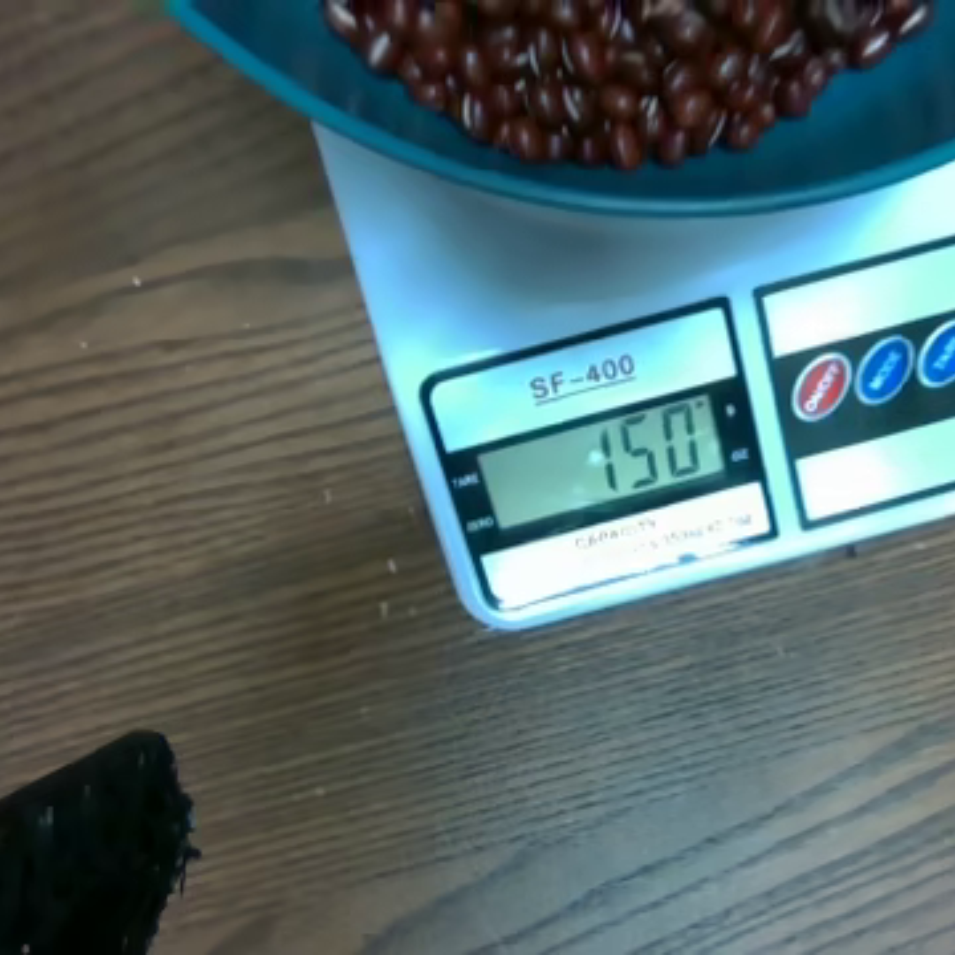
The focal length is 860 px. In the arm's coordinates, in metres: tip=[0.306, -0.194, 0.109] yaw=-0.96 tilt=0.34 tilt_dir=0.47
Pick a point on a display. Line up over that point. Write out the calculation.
Display: pixel (614, 460)
Going straight down, the gripper lands at: (582, 572)
Error right in the image ≈ 0.007 m
Error up in the image ≈ 0.027 m
Image right, in the arm's axes = (cos(yaw), sin(yaw)) = (cos(-0.96), sin(-0.96)) = (0.574, -0.819)
Image up, in the arm's axes = (-sin(yaw), cos(yaw)) = (0.819, 0.574)
Move = error right × image right + error up × image up = 0.007 × (0.574, -0.819) + 0.027 × (0.819, 0.574) = (0.026, 0.010) m
Goal = tip + move = (0.306, -0.194) + (0.026, 0.010) = (0.332, -0.184) m
Length of the move = √(0.026² + 0.010²) = 0.028 m
Lined up to begin with (within 0.02 m)? 0.028 ≥ 0.02, so no
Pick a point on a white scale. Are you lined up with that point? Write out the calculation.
White scale: pixel (706, 396)
Going straight down, the gripper lands at: (582, 572)
Error right in the image ≈ 0.027 m
Error up in the image ≈ 0.041 m
Image right, in the arm's axes = (cos(yaw), sin(yaw)) = (cos(-0.96), sin(-0.96)) = (0.574, -0.819)
Image up, in the arm's axes = (-sin(yaw), cos(yaw)) = (0.819, 0.574)
Move = error right × image right + error up × image up = 0.027 × (0.574, -0.819) + 0.041 × (0.819, 0.574) = (0.049, 0.001) m
Goal = tip + move = (0.306, -0.194) + (0.049, 0.001) = (0.355, -0.193) m
Length of the move = √(0.049² + 0.001²) = 0.049 m
Lined up (within 0.02 m)? 0.049 ≥ 0.02, so no
